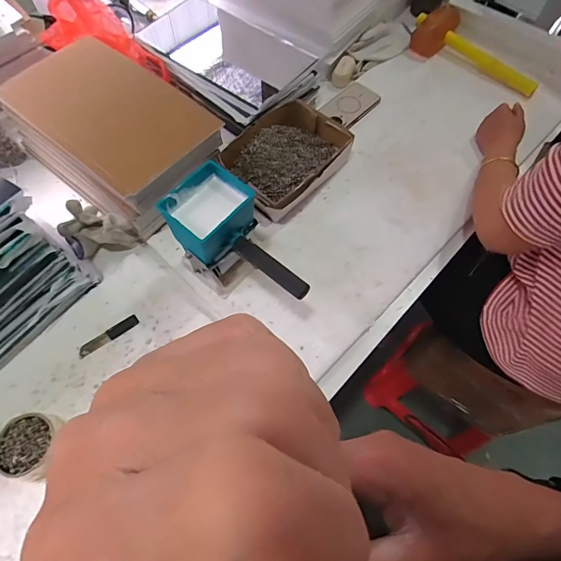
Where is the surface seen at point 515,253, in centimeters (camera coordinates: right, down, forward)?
(41.3, -4.7, 70.7)

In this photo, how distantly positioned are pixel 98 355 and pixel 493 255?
2.306 ft

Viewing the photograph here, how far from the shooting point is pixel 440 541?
0.209 meters

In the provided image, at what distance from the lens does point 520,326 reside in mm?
693

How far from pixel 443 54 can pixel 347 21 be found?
26.3cm

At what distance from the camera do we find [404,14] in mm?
1086

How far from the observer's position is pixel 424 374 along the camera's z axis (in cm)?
103.2

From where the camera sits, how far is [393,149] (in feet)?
2.752

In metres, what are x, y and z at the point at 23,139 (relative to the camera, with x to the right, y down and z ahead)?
(-0.543, -0.297, 0.847)

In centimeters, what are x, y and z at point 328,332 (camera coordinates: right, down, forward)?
(7.9, 8.7, 66.6)

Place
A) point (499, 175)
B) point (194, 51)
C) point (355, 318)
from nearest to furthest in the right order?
1. point (355, 318)
2. point (499, 175)
3. point (194, 51)

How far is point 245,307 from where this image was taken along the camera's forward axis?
0.671 metres

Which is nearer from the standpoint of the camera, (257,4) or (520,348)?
(520,348)

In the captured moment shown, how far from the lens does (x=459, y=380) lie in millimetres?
956

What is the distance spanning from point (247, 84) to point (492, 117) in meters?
1.607

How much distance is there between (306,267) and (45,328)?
0.454 metres

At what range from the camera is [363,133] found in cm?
83.7

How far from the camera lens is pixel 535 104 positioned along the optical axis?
998 mm

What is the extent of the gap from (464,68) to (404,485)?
1.045 metres

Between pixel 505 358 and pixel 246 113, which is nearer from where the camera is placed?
pixel 505 358

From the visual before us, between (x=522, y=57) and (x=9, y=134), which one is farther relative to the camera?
(x=522, y=57)

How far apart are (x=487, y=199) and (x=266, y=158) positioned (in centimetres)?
42.6

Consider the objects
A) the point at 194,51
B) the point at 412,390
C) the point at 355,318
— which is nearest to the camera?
the point at 355,318
